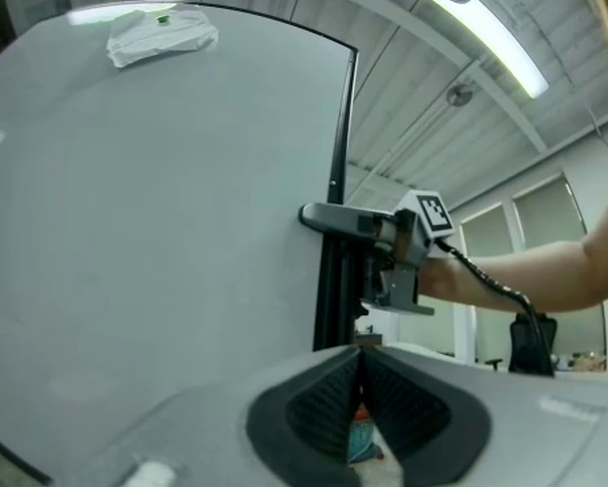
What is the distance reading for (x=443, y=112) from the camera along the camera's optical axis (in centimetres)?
127.9

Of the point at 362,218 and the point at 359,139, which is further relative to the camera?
the point at 359,139

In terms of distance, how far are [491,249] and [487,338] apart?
111.3 centimetres

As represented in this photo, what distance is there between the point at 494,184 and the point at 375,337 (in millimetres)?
3273

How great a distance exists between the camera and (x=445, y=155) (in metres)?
1.698

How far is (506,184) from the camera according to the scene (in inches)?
62.19

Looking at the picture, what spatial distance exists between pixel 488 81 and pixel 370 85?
2.884 feet

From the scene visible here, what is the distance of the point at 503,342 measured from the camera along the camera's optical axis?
140.8 centimetres

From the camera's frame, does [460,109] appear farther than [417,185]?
No

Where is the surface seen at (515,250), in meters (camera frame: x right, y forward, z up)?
(2.287, 1.445, -0.070)

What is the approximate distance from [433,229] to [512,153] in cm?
251.8

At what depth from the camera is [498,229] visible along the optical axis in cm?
169.4

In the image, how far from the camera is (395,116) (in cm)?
146.8

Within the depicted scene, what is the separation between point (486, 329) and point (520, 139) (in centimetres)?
221.6

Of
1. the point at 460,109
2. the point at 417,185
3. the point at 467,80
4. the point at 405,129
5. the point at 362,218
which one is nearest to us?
the point at 362,218

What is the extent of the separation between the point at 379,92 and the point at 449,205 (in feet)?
6.103

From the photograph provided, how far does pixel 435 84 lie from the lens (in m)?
1.087

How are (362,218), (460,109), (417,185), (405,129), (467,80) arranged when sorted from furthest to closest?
(417,185), (405,129), (460,109), (467,80), (362,218)

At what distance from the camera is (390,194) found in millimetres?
2300

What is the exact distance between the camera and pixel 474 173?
1.791 m

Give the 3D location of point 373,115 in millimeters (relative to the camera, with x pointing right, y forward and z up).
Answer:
(559, 1520, 1144)

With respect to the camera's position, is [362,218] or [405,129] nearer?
[362,218]

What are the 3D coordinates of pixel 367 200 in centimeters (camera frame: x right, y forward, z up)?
(91.0, 277.1, 64.0)
